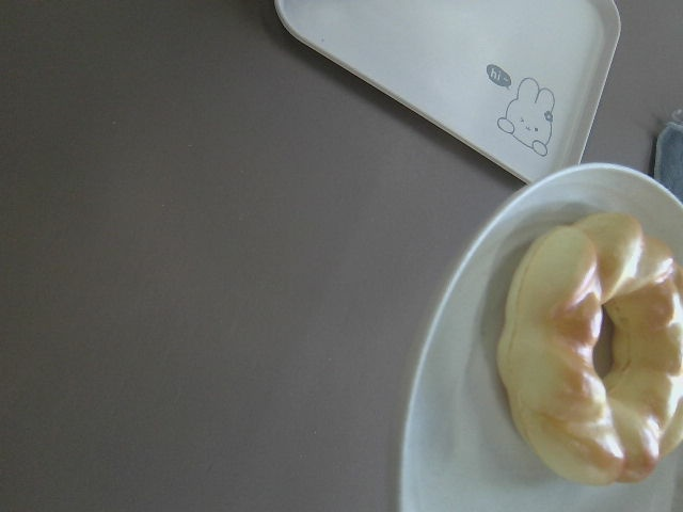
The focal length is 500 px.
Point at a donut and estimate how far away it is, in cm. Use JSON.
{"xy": [603, 431], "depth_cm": 17.3}
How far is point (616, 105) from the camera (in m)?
0.496
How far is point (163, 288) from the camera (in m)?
0.328
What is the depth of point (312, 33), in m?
0.377
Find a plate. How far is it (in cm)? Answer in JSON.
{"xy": [465, 459], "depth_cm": 16.7}
